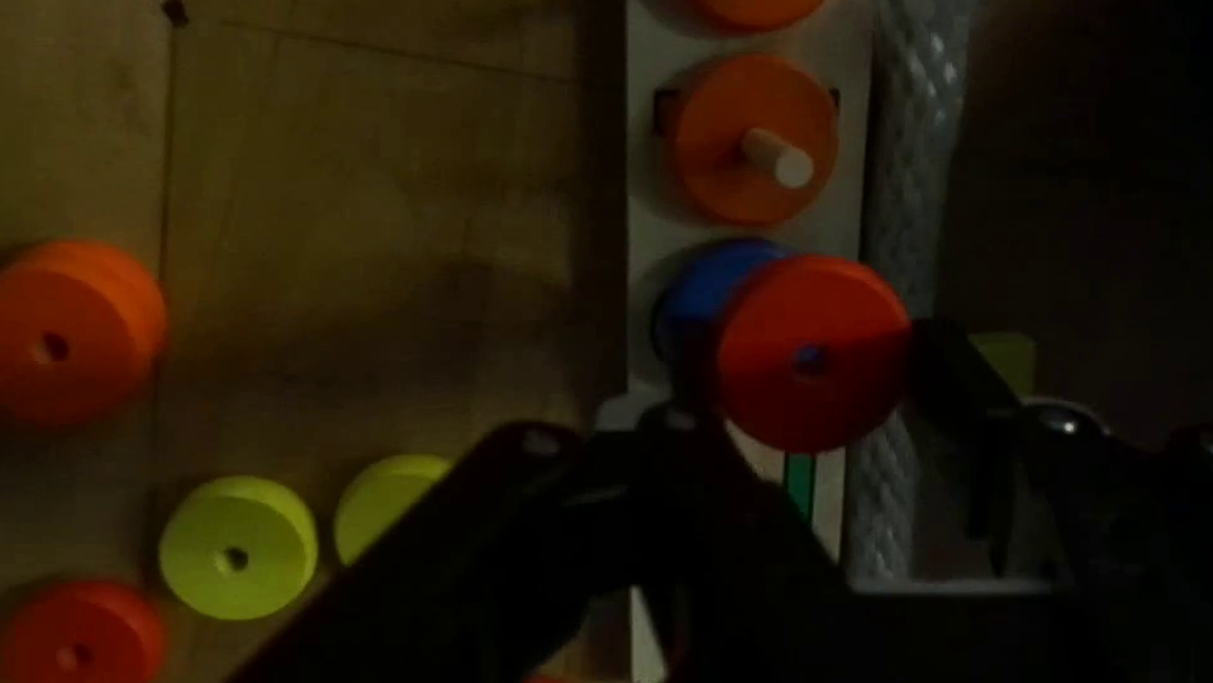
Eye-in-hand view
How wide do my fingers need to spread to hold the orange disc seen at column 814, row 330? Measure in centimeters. 3.4
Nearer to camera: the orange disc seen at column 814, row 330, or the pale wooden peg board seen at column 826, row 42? orange disc
